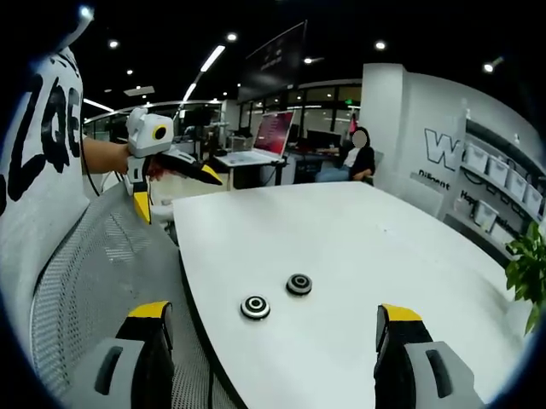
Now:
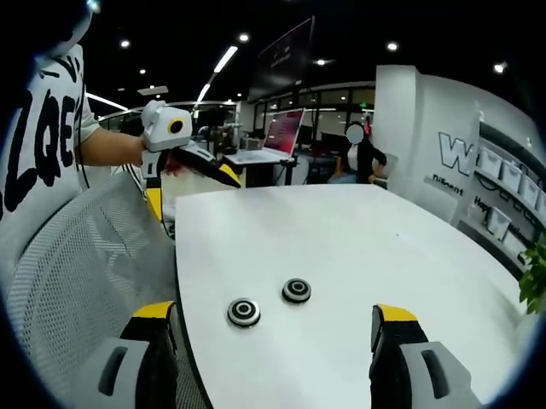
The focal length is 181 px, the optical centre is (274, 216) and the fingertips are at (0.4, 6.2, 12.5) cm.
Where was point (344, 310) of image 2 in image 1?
[342, 301]
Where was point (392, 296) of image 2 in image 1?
[386, 289]
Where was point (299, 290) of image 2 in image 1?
[301, 284]
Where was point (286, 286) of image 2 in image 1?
[289, 281]
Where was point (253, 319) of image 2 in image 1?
[264, 312]
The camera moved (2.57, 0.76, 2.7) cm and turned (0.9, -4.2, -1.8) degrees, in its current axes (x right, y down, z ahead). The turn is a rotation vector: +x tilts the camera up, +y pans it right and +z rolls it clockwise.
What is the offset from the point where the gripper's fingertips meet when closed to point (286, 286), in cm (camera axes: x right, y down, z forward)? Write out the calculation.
Match in image 1: (289, 281)
Lens distortion: too large to triangulate
Depth by eye ≈ 25.6 cm
Right of the camera ≈ 1.7 cm
Down from the camera ≈ 10.5 cm
From the fingertips = (right, down, depth) - fingertips = (1.7, 10.5, 25.6) - (0.4, 6.2, 12.5) = (1.3, 4.3, 13.1) cm
If I closed now, would that point be between the fingertips? no
